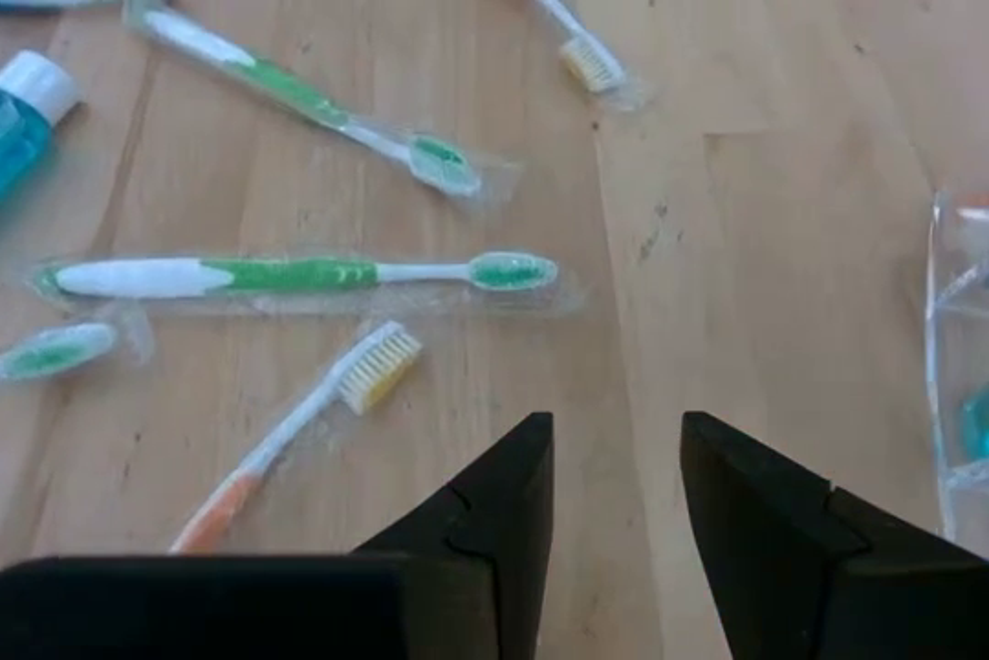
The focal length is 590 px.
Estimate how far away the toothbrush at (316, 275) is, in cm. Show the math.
Actual span ≈ 18.7 cm
Edge pixels: (41, 280), (559, 271)
Span in pixels = √((559 - 41)² + (280 - 271)²) = 518 px
Distance = focal length · actual span / span in pixels = 590 · 18.7 / 518 = 21.3 cm
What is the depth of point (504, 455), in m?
0.084
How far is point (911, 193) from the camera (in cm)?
24.6
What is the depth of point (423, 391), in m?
0.202
